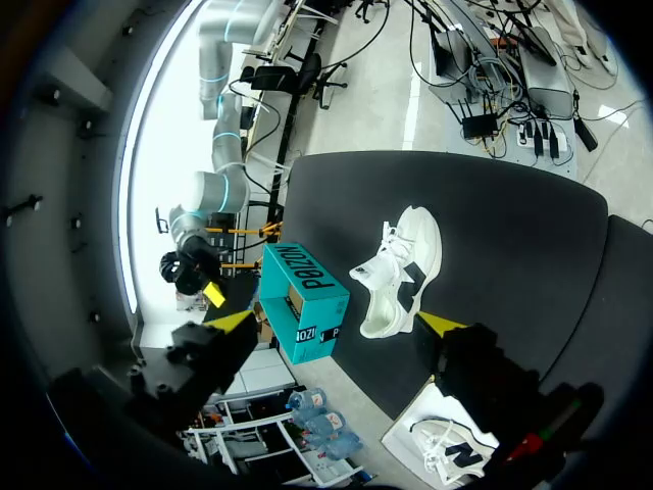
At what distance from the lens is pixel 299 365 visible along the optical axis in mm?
2654

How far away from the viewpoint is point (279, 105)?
289.2 centimetres

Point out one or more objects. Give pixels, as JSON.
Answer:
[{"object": "white shoebox", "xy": [406, 436]}]

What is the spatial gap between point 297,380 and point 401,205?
319.5cm

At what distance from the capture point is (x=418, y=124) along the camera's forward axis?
124.7 centimetres

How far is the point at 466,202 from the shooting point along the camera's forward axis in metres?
0.353

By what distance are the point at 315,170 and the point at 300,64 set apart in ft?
8.412

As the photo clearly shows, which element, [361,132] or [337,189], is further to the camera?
[361,132]

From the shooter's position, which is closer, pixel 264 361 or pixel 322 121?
pixel 322 121

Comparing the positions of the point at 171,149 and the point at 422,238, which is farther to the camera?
the point at 171,149

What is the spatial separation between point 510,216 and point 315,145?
97.98 inches

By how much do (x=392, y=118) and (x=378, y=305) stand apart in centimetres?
152.7

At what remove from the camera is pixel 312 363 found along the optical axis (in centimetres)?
235.0

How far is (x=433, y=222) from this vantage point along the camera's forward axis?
0.388 meters

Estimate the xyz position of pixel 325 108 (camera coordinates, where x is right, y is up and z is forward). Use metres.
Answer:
(-0.063, 1.556, 2.217)

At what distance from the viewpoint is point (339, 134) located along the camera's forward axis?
6.681 ft

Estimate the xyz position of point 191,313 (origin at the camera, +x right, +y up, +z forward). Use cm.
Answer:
(-244.8, -129.7, 301.4)

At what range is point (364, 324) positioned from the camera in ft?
1.422
